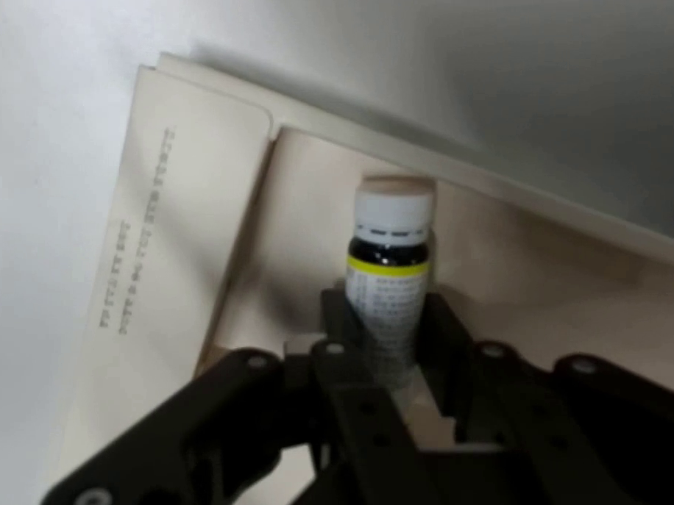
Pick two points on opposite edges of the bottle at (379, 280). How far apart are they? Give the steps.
Actual span ≈ 2.3 cm
Opposite edges: (345, 277), (427, 285)
Span in the image = sqrt((427 - 345)^2 + (285 - 277)^2) = 82 px
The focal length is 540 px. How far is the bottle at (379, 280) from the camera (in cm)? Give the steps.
Depth = focal length * actual span / span in the image = 540 * 2.3 / 82 = 15.1 cm
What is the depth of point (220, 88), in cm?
13.5
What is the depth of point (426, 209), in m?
0.15
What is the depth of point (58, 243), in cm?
18.0
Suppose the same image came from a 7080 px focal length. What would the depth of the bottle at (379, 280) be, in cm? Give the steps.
Depth = focal length * actual span / span in the image = 7080 * 2.3 / 82 = 198.6 cm
